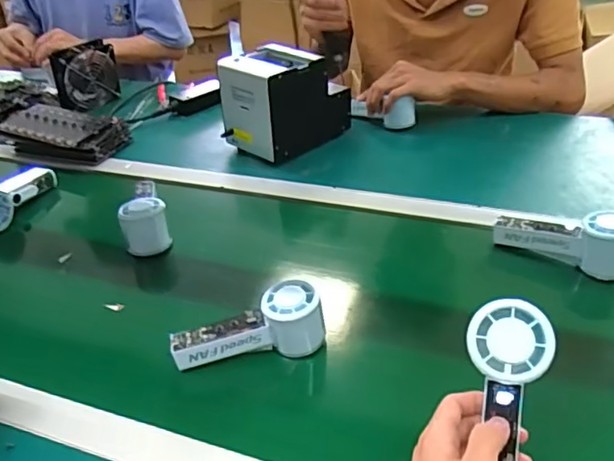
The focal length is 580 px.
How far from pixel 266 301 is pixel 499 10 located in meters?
0.781

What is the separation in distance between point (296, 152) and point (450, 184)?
0.246 metres

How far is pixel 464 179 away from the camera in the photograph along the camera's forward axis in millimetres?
880

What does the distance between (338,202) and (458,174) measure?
0.205 metres

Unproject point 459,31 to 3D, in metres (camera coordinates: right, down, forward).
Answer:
(0.292, -0.380, 1.105)

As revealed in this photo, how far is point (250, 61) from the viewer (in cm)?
90.3

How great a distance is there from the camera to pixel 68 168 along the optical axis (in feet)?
3.069

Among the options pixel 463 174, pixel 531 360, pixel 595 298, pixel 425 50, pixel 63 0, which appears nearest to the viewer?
pixel 531 360

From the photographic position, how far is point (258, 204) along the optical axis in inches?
39.77

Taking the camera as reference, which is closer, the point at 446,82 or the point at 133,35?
the point at 446,82

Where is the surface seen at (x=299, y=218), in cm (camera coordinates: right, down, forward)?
(-1.3, -2.1, 97.9)

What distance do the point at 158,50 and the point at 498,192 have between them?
37.12 inches

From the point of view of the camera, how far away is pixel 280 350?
23.09 inches

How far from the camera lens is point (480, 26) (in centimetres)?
108.3

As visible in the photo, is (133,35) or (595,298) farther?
(133,35)

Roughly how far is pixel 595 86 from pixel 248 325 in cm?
83.1

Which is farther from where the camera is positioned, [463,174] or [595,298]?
[463,174]

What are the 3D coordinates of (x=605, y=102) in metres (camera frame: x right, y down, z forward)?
(0.532, -0.228, 1.029)

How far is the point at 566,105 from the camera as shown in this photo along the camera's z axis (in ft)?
3.352

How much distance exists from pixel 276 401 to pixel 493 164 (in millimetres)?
517

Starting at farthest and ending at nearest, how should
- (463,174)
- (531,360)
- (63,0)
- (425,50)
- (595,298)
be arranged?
(63,0)
(425,50)
(463,174)
(595,298)
(531,360)

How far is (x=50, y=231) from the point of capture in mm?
900

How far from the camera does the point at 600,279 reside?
655 millimetres
